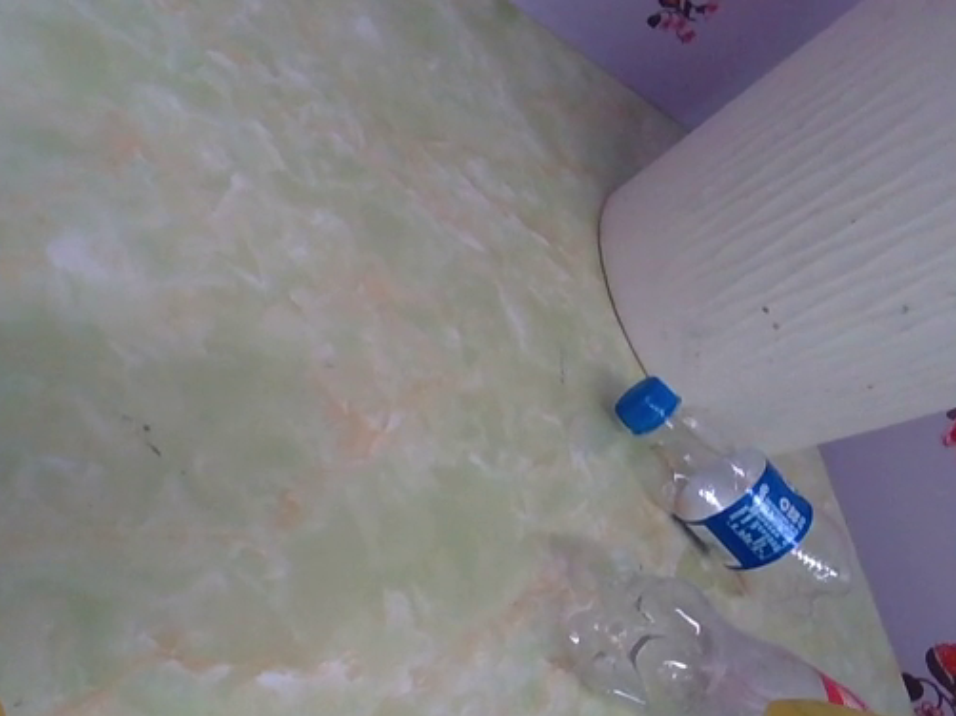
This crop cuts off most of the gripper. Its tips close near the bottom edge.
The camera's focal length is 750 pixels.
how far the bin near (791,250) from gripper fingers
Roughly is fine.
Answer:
39 cm
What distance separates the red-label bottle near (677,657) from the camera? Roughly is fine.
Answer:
29 cm
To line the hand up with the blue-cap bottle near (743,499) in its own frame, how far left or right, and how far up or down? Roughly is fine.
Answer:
Right: 19 cm, then down: 14 cm
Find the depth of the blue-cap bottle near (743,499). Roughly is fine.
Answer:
39 cm
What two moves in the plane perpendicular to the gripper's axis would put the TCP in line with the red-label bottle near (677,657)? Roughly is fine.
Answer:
Right: 12 cm, then down: 14 cm
